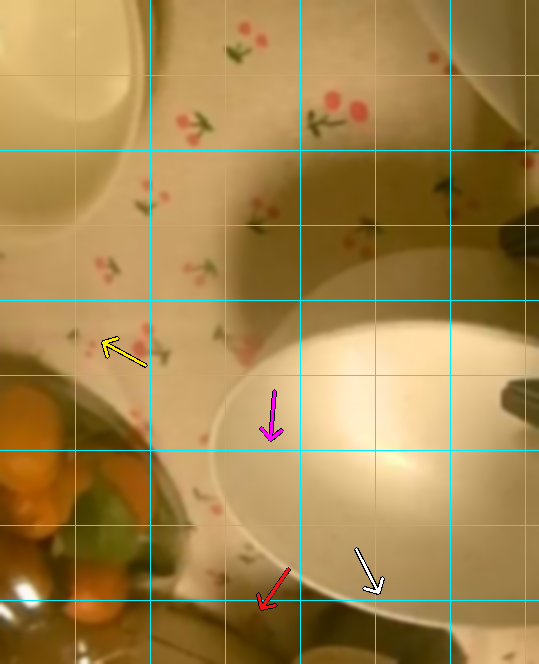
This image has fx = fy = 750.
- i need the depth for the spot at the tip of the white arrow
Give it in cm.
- Looks like 18.3 centimeters.
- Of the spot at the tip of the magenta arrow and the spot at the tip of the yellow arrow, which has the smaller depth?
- The closer one is the spot at the tip of the magenta arrow.
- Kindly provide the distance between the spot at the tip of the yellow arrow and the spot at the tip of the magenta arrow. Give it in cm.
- 12.6 centimeters
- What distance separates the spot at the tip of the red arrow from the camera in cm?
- 32.4 centimeters, roughly.
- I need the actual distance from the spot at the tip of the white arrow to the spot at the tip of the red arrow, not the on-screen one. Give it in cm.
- About 15.6 centimeters apart.
